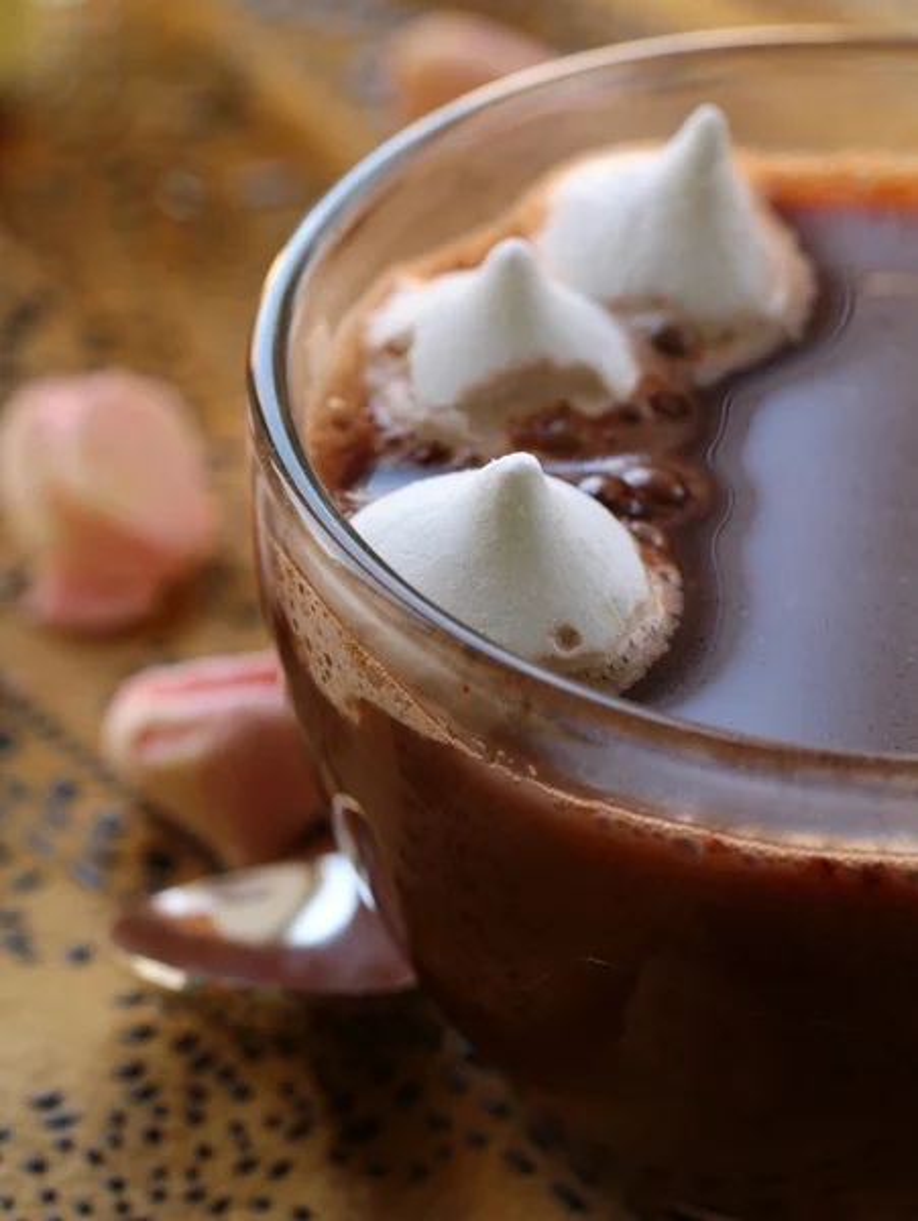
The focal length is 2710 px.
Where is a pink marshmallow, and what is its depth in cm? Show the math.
Pixel: (216, 753)
Edges: (135, 676), (302, 835)
Size in the image = √((302 − 135)² + (835 − 676)²) = 231 px
Physical size ≈ 2.1 cm
Distance from the camera = focal length × physical size ÷ size in the image = 2710 × 2.1 ÷ 231 = 24.6 cm
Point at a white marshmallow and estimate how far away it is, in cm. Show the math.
Pixel: (524, 564)
Edges: (381, 499), (666, 642)
Size in the image = √((666 − 381)² + (642 − 499)²) = 319 px
Physical size ≈ 2.2 cm
Distance from the camera = focal length × physical size ÷ size in the image = 2710 × 2.2 ÷ 319 = 18.7 cm
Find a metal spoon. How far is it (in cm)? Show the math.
Pixel: (265, 933)
Edges: (112, 928), (391, 939)
Size in the image = √((391 − 112)² + (939 − 928)²) = 279 px
Physical size ≈ 2.4 cm
Distance from the camera = focal length × physical size ÷ size in the image = 2710 × 2.4 ÷ 279 = 23.3 cm
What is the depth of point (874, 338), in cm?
22.3
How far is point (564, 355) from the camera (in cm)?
21.2
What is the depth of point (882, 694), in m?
0.19
